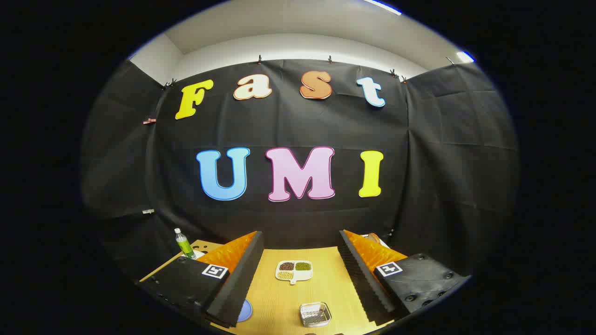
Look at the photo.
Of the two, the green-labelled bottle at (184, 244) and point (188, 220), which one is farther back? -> point (188, 220)
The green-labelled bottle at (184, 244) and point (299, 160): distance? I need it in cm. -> 78.6 cm
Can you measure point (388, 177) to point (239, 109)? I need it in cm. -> 100.1 cm
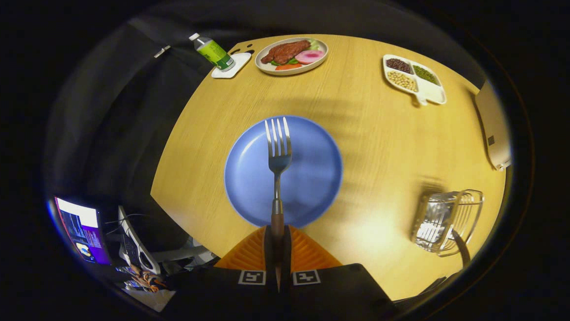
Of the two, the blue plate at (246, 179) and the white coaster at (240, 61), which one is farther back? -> the white coaster
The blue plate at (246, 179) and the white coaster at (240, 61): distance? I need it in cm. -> 45.4 cm
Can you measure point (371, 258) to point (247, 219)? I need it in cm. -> 22.0 cm
